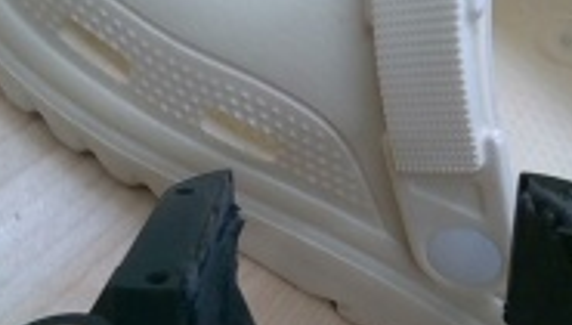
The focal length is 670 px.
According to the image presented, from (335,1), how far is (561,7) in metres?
0.078

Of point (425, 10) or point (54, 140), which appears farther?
point (54, 140)

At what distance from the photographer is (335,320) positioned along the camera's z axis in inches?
7.17

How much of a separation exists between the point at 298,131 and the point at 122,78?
4.1cm

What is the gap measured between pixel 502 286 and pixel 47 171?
0.113 m

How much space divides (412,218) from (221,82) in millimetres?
48

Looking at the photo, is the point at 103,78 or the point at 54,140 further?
the point at 54,140

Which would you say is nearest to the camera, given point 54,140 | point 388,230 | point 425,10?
point 425,10

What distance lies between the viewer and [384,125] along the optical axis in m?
0.134

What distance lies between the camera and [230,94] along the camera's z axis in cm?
14.1

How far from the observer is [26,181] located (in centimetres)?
16.8

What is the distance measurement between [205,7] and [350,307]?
0.085m

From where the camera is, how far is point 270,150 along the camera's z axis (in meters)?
0.147

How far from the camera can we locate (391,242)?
149 millimetres

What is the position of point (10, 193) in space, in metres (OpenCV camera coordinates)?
(-0.067, 0.008, 0.165)

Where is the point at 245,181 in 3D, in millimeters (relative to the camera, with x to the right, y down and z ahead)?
(-9, 4, 154)

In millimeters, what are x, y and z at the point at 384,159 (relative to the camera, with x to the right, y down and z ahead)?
(20, 0, 138)

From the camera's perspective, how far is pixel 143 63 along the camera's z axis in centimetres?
14.5

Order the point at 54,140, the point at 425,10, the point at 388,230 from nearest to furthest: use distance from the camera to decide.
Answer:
the point at 425,10 → the point at 388,230 → the point at 54,140

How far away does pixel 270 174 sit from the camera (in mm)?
151

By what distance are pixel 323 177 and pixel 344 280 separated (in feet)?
0.107

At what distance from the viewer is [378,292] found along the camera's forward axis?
16.1 centimetres

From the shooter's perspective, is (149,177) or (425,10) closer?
(425,10)
